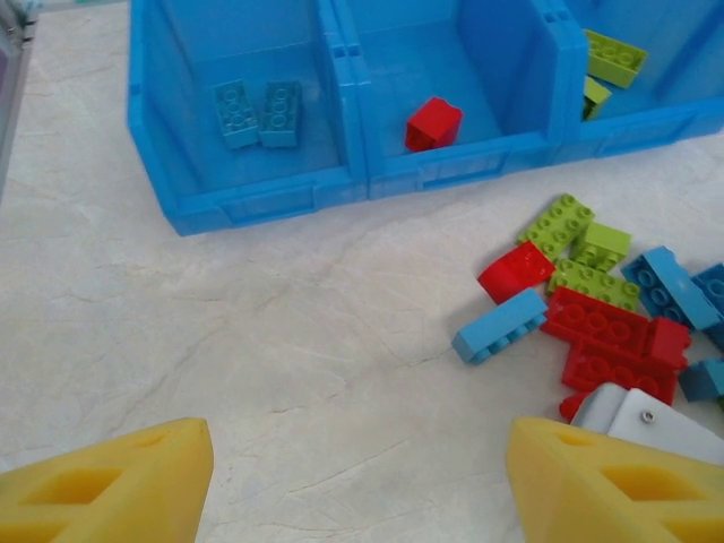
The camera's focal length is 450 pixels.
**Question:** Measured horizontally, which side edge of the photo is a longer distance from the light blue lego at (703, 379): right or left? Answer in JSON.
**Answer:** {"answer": "left"}

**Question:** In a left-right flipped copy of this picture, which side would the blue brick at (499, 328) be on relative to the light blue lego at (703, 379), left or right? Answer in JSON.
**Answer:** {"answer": "right"}

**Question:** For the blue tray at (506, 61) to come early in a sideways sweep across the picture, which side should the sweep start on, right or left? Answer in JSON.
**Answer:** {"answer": "right"}

